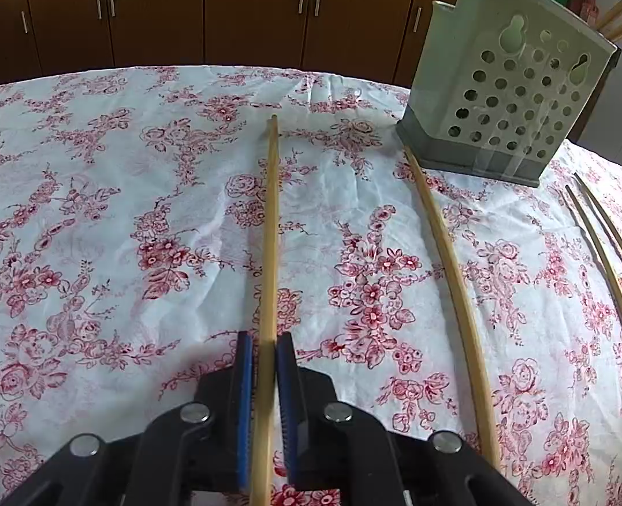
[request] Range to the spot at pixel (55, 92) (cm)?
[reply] 23.6 cm
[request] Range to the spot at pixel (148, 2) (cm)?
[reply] 94.8 cm
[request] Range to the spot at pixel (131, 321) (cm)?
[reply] 12.4 cm
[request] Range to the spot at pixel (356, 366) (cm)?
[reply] 13.0 cm
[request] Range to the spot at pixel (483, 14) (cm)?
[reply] 14.3 cm
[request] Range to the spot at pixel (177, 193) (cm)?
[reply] 17.3 cm
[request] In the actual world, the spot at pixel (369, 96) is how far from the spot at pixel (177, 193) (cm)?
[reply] 20.0 cm
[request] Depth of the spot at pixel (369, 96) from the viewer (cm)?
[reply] 28.9 cm
